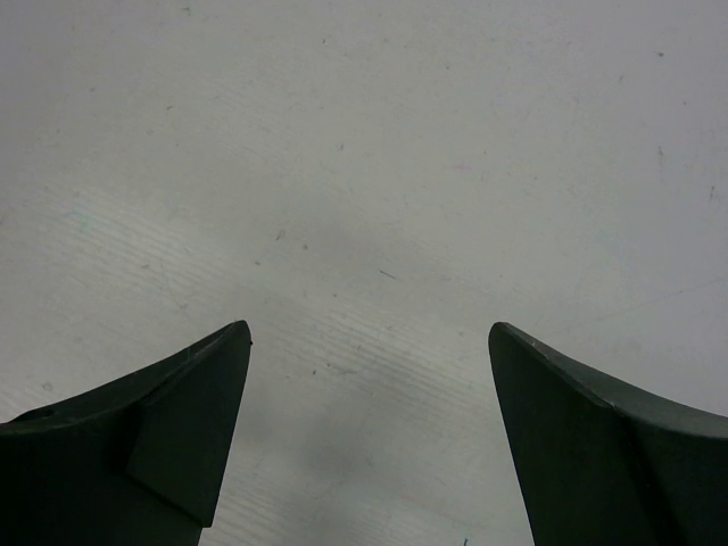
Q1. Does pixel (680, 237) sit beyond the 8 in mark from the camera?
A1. Yes.

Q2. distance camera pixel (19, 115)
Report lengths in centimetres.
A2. About 24.4 cm.

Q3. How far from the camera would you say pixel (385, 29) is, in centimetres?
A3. About 29.1 cm.

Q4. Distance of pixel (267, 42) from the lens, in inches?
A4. About 10.9 in.

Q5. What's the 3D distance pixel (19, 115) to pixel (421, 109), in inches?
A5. About 9.0 in.

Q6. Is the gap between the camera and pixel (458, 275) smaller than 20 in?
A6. Yes.

